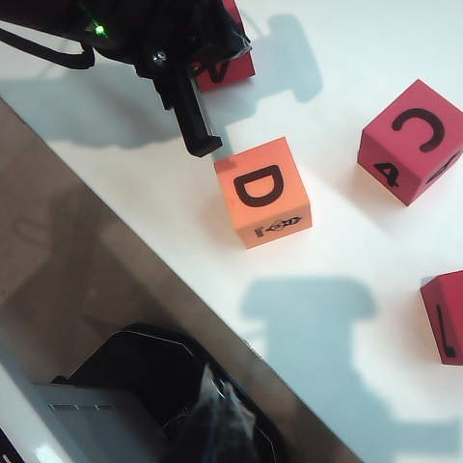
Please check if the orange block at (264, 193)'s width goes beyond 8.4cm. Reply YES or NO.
NO
